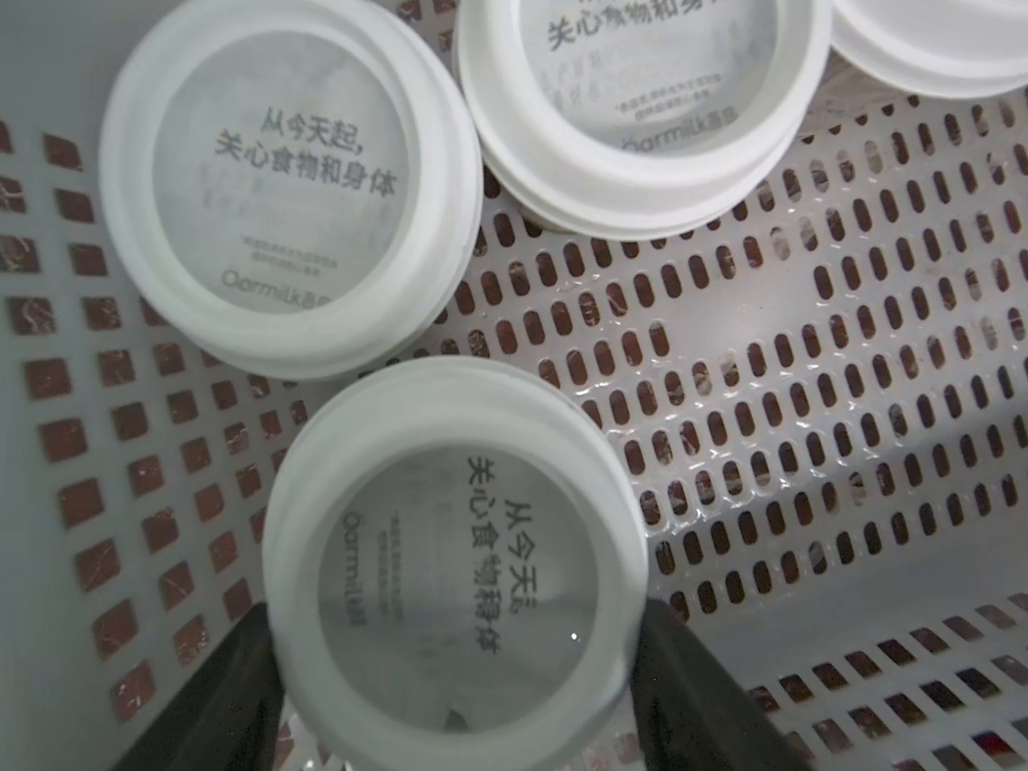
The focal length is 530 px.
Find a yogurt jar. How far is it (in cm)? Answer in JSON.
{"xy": [294, 165], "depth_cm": 10.2}
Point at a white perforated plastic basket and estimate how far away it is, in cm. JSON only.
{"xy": [892, 379], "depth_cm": 17.6}
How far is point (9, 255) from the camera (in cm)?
9.3
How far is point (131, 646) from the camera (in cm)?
9.5
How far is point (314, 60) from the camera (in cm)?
9.9
